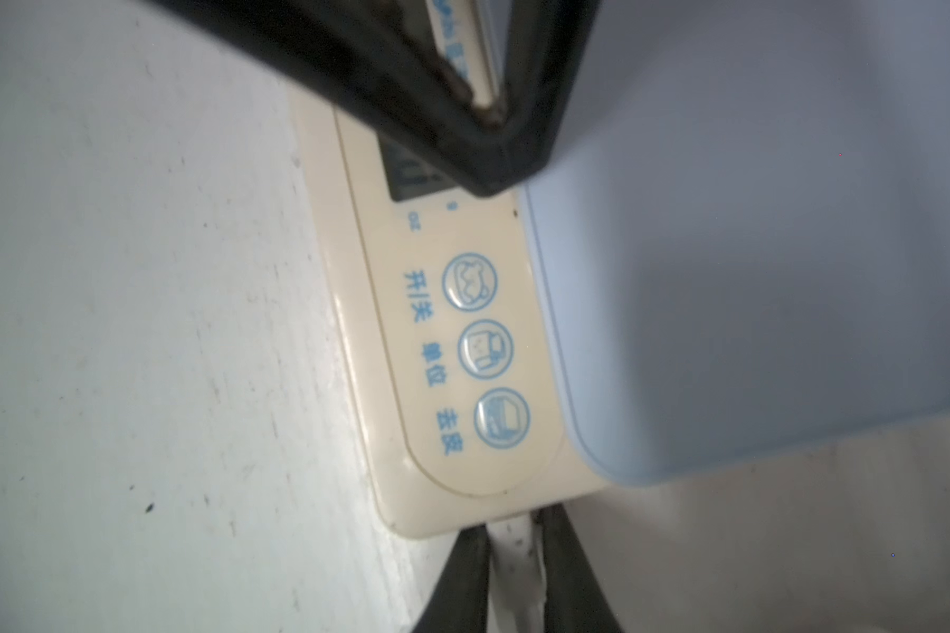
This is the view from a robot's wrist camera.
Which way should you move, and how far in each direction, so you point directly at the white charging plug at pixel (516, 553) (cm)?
right by 0.1, down by 0.8
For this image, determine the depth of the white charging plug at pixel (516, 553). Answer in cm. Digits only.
9.5
